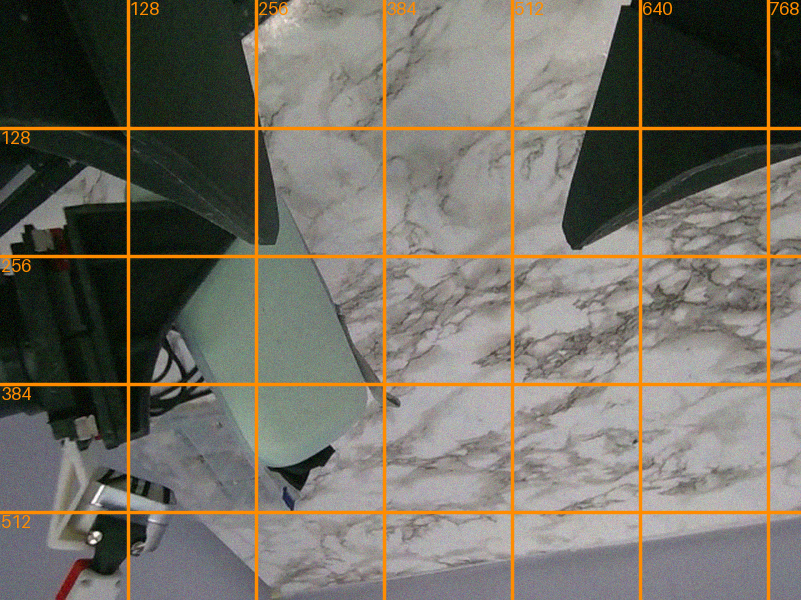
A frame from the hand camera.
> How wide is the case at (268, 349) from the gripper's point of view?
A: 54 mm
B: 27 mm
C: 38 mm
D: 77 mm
D: 77 mm
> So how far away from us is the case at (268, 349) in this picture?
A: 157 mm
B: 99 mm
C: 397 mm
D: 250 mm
D: 250 mm
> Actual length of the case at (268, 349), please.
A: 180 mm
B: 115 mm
B: 115 mm
